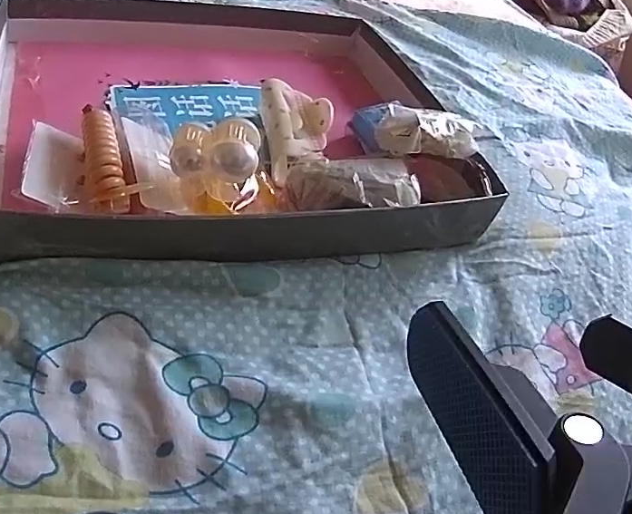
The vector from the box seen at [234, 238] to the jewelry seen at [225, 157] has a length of 0.039 m.
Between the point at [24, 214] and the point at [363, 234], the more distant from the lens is the point at [363, 234].
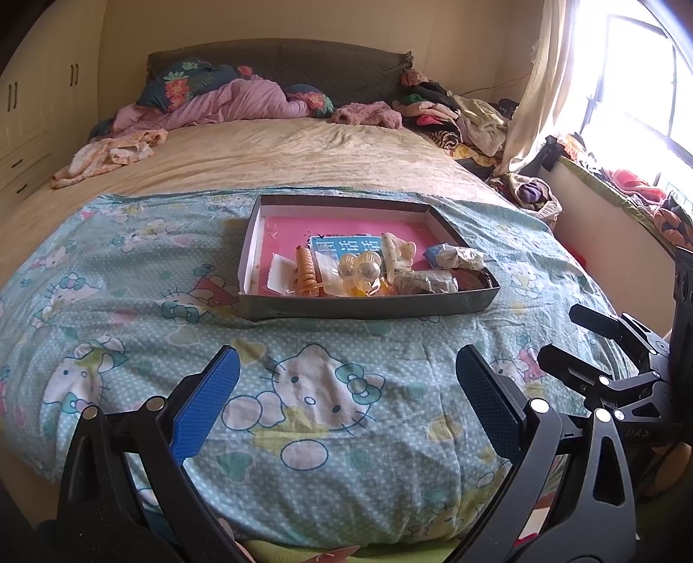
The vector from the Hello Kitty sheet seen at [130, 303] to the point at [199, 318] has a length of 0.089 m.
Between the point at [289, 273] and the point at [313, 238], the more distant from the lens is the point at [313, 238].
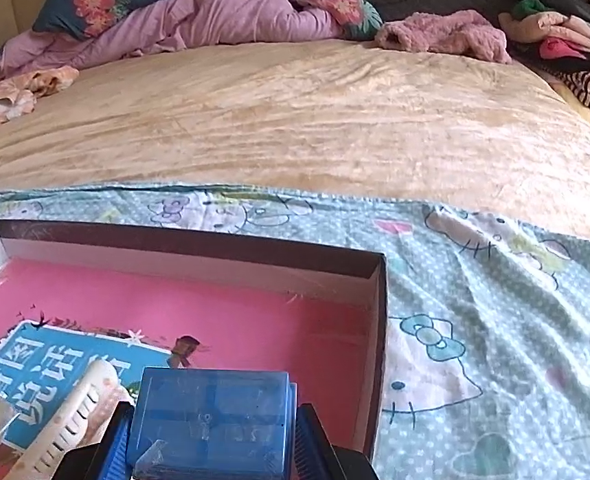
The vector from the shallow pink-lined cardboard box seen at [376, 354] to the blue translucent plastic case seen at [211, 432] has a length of 0.101 m.
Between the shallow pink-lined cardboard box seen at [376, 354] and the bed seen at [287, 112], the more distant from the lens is the bed.
